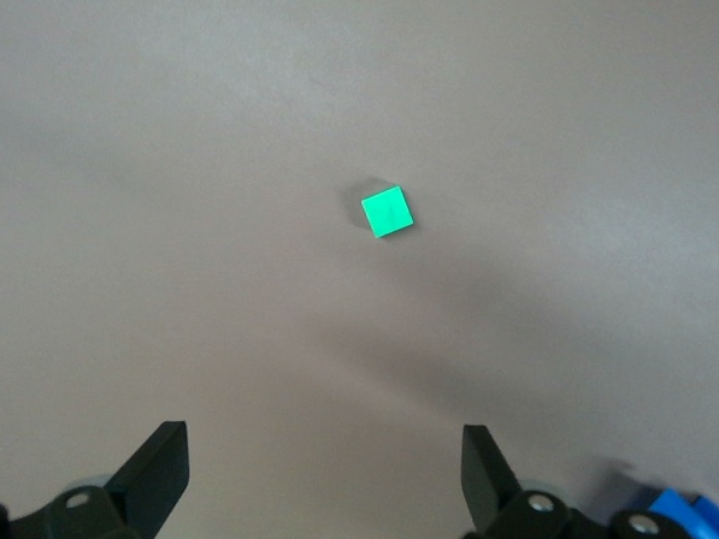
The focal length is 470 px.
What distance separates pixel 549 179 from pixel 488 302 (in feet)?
0.402

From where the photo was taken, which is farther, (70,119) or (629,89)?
(70,119)

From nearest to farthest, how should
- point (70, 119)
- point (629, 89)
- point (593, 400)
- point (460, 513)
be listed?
1. point (629, 89)
2. point (70, 119)
3. point (593, 400)
4. point (460, 513)

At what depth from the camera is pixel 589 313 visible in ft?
1.434

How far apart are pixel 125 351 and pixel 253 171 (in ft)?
0.745

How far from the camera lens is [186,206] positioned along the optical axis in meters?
0.431

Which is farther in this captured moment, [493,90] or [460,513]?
[460,513]

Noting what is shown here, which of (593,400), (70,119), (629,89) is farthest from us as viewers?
(593,400)

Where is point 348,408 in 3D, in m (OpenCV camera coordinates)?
(-0.011, 0.141, 0.469)

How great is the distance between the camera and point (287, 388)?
1.533ft

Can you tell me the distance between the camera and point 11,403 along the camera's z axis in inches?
19.15

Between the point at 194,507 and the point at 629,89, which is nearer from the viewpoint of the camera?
the point at 629,89

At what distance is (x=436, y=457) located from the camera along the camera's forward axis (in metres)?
0.478

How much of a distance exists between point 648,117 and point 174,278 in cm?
44.8

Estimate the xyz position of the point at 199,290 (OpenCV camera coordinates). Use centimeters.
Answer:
(-15.5, 2.0, 44.8)

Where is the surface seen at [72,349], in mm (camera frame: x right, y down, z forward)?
(-293, 82, 469)

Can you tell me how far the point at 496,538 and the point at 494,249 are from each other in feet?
1.183

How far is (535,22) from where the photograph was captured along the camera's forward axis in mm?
385

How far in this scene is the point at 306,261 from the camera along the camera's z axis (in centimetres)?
43.8

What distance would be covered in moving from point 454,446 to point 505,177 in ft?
0.891

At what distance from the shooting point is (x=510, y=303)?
1.439ft

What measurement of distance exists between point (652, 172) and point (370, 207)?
0.815ft

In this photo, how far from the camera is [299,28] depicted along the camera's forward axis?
393 mm
